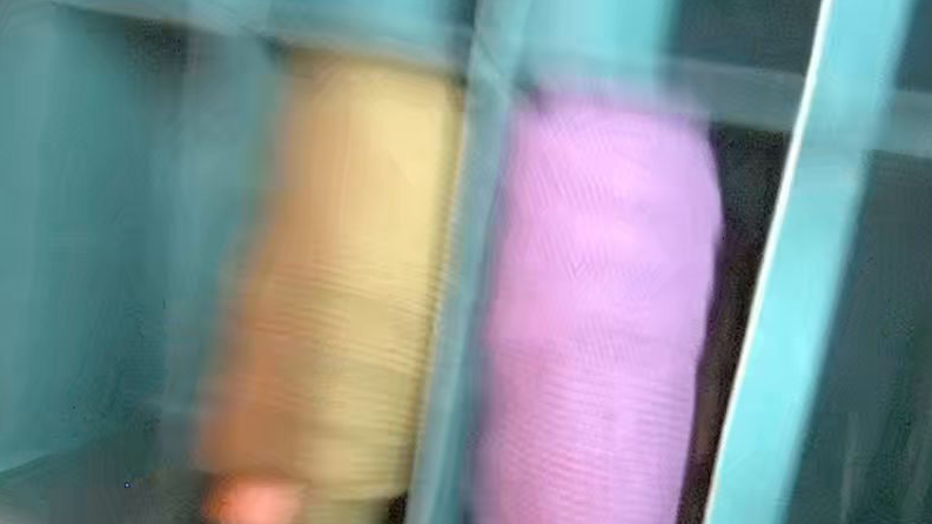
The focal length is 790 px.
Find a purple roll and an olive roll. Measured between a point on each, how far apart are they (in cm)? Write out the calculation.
Purple roll: pixel (591, 358), depth ≈ 16.0 cm
Olive roll: pixel (339, 311), depth ≈ 17.1 cm
Offset in the image plane ≈ 5.4 cm
Depth offset = 17.1 - 16.0 = 1.1 cm
Straight-line distance = √(offset in the image plane² + depth offset²) = √(5.4² + 1.1²) = 5.5 cm
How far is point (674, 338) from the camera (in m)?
0.162
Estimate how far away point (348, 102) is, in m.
0.167
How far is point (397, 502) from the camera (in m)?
0.188
